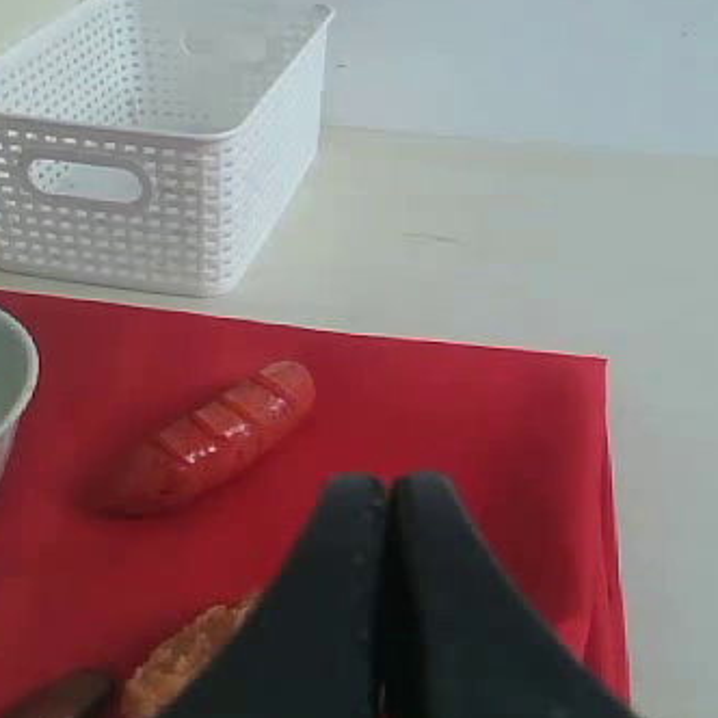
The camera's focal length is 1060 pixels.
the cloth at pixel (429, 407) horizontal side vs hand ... right
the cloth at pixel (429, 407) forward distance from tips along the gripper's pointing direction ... 0.281 metres
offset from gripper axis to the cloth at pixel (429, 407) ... right 0.021 metres, down 0.134 metres
